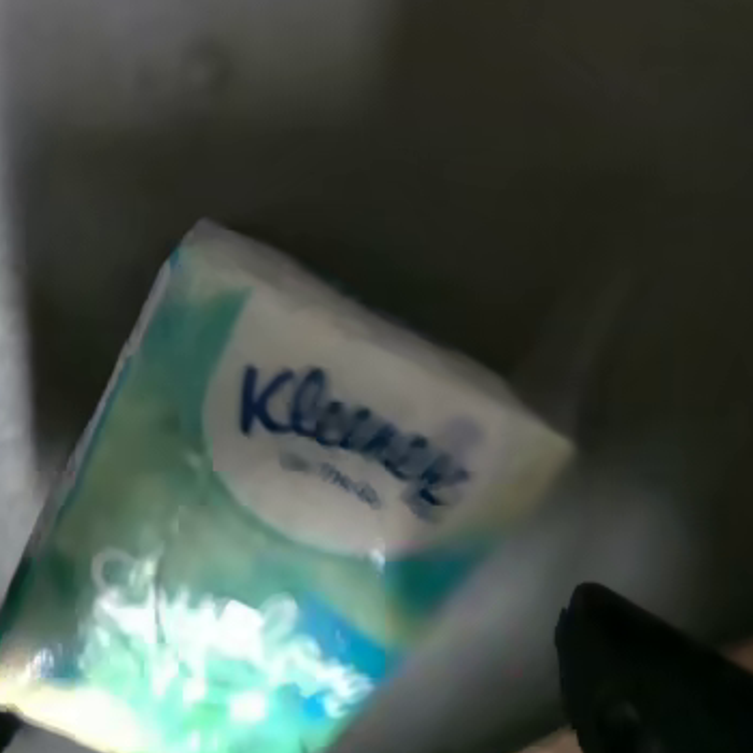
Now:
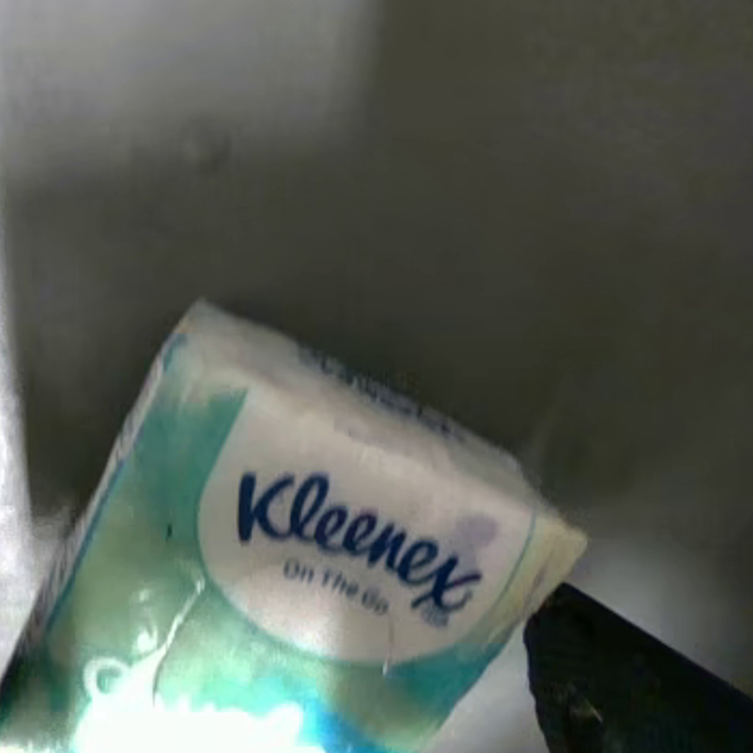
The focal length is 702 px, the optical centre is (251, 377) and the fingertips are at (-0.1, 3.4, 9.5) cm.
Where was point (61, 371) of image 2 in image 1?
[69, 289]
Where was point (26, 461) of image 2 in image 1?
[35, 377]
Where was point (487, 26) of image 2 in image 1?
out of view
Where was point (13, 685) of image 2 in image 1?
[25, 583]
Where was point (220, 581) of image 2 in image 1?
[222, 474]
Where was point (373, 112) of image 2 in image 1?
[377, 41]
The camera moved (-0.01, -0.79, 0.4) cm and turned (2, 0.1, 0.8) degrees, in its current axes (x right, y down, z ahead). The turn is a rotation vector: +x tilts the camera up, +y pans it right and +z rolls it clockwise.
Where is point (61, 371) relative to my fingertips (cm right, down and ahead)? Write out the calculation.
Same point in image 1: (69, 289)
Lens distortion: small
Corrected for the turn = (69, 289) rotated by (-2, -0.1, -0.8) degrees = (67, 316)
Parallax in y = 316 - 371 = -55 px
Pixels from centre = 316 - 377 = -61 px
Depth = (focal length * move down - pixels from centre * move ahead) / parallax = (702 * (-0.79) - (-61) * 0.4) / (-55) = (-554.58 - (-24.4)) / (-55) = -530.18 / (-55) = 9.6 cm
Right of the camera = (x - centre x) * depth / focal length = (61 - 251) * 9.6 / 702 = -2.6 cm
Down from the camera = (y - centre y) * depth / focal length = (371 - 377) * 9.6 / 702 = -0.1 cm
From the fingertips = (right, down, depth) - fingertips = (-2.6, -0.1, 9.6) - (-0.1, 3.4, 9.5) = (-2.5, -3.5, 0.1) cm
If I closed now, would that point be between the fingertips? no
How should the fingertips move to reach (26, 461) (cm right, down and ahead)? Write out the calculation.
Same point in image 1: (35, 377)
Lens distortion: small
Corrected for the turn = (35, 377) rotated by (-2, -0.1, -0.8) degrees = (34, 405)
Parallax in y = 405 - 461 = -56 px
Pixels from centre = 405 - 377 = 28 px
Depth = (focal length * move down - pixels from centre * move ahead) / parallax = (702 * (-0.79) - 28 * 0.4) / (-56) = (-554.58 - 11.2) / (-56) = -565.78 / (-56) = 10.1 cm
Right of the camera = (x - centre x) * depth / focal length = (26 - 251) * 10.1 / 702 = -3.2 cm
Down from the camera = (y - centre y) * depth / focal length = (461 - 377) * 10.1 / 702 = 1.2 cm
From the fingertips = (right, down, depth) - fingertips = (-3.2, 1.2, 10.1) - (-0.1, 3.4, 9.5) = (-3.1, -2.2, 0.6) cm
If I closed now, would that point be between the fingertips? maybe
